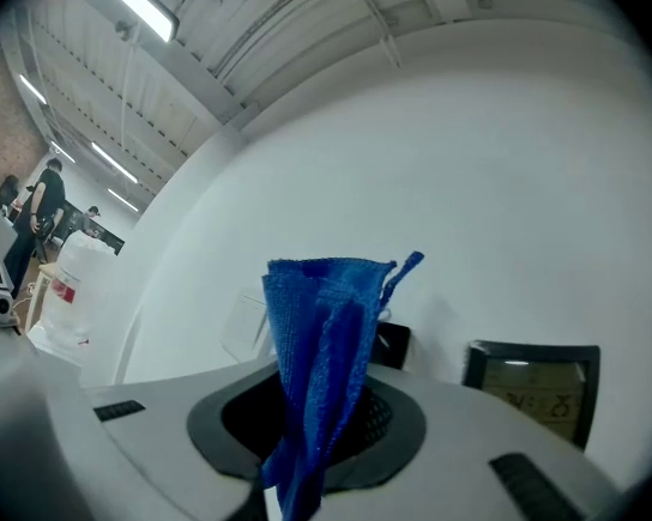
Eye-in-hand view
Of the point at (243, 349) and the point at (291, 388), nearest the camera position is the point at (291, 388).
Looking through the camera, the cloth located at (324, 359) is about 7.1 cm away.
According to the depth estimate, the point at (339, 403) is 6.8 cm from the camera.
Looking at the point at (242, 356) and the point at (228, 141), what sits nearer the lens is the point at (242, 356).
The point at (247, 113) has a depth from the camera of 124.5 cm.
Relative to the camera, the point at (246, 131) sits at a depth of 117.7 cm.
